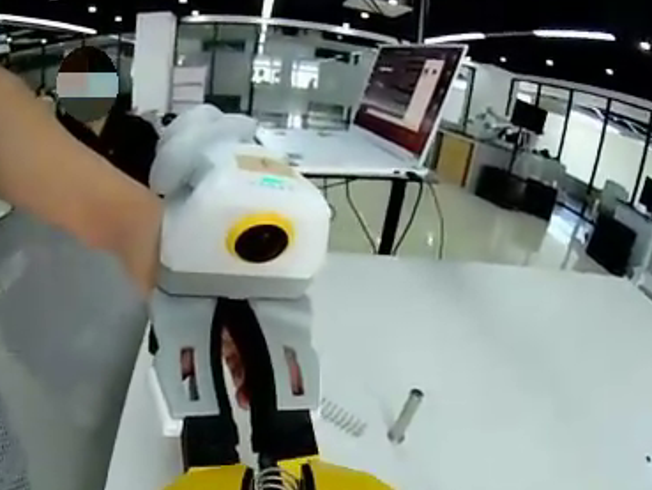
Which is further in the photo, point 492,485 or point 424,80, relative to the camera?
point 424,80

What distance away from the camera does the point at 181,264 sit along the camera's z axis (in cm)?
14.9

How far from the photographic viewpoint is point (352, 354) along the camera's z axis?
39.7 cm

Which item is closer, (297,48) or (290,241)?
(290,241)

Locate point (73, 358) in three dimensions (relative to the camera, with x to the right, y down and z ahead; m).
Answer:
(-0.229, 0.098, 0.273)

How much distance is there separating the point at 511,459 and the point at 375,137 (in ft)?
2.152

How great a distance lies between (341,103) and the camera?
16.935ft

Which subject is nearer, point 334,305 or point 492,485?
point 492,485

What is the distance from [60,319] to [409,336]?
0.389 meters

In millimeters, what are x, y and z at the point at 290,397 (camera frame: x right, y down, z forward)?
(-15, 69, 160)

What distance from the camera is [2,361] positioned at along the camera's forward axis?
189 millimetres

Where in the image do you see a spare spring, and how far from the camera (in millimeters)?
(341, 414), 312 millimeters

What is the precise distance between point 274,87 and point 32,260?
17.282 feet

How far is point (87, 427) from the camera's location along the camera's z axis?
0.247 m

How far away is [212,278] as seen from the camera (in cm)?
15.8

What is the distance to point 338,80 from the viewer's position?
198.71 inches

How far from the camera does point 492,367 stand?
1.366ft

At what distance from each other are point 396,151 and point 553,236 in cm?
445.4
